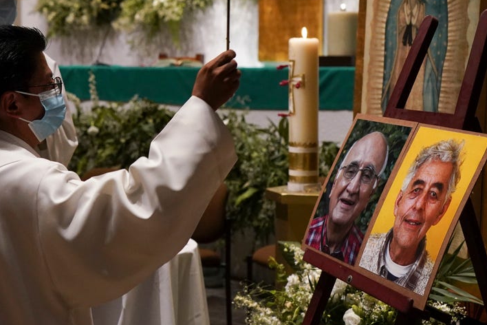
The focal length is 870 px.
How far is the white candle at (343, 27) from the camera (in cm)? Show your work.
Endpoints: (342, 3), (340, 56)
Physical size ≈ 33.8 cm
Apparent size = √((342 − 340)² + (56 − 3)²) = 53 px
Depth = focal length × physical size ÷ apparent size = 870 × 33.8 ÷ 53 = 554.8 cm
